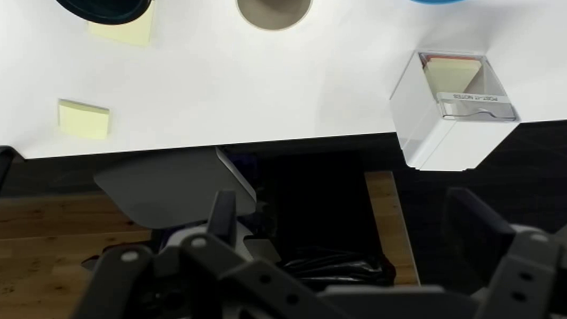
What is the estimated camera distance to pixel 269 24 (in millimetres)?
419

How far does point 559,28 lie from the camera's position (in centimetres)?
56.9

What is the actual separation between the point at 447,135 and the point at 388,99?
15.9 centimetres

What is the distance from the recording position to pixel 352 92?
0.654 meters

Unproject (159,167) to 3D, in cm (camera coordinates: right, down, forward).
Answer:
(-43.5, 2.8, 134.3)

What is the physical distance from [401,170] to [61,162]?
2014 mm

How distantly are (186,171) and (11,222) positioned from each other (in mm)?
1851

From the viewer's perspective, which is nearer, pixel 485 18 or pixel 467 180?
pixel 485 18

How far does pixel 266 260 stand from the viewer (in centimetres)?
136.1

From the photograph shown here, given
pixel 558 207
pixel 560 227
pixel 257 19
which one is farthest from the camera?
pixel 560 227

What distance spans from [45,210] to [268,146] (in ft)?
5.301

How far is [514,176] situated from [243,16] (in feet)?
7.935

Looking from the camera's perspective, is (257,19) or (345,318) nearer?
(345,318)

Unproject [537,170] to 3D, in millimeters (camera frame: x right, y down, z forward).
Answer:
(1461, 60, 2310)

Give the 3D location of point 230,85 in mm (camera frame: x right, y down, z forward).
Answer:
(-86, -121, 626)

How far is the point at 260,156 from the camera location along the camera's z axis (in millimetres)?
2119

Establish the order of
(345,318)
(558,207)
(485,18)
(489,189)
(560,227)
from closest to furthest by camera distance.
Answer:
(345,318), (485,18), (489,189), (558,207), (560,227)

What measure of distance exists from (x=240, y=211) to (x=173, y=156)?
40.8cm

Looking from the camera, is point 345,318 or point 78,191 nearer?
point 345,318

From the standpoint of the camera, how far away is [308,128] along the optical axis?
2.394ft

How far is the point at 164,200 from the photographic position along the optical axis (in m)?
1.484

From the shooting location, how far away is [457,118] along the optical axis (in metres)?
0.514

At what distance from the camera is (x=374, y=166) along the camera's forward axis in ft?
7.354
